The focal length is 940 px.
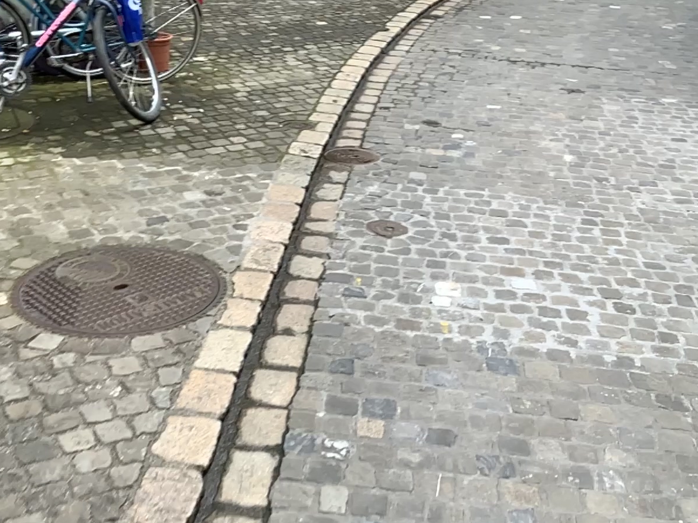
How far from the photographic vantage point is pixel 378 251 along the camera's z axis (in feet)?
12.4

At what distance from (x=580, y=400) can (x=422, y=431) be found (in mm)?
532

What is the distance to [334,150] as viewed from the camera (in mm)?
4854

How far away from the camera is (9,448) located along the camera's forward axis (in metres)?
2.39

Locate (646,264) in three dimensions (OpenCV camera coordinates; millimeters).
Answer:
(1190, 9, 3831)

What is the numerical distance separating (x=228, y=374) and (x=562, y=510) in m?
1.00

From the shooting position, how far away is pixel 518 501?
7.92 feet

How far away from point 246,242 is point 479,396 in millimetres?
1222

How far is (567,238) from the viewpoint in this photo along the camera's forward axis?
403 centimetres

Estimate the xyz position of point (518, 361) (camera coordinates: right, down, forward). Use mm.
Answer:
(543, 317, 3061)

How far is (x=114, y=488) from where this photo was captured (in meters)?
2.27

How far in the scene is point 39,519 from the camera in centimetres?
215

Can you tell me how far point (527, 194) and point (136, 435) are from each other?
2590mm

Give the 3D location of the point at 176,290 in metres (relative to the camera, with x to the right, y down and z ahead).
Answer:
(-0.60, 0.10, 3.24)

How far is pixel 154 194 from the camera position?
4079 millimetres

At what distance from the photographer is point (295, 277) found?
349 centimetres

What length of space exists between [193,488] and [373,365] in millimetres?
842
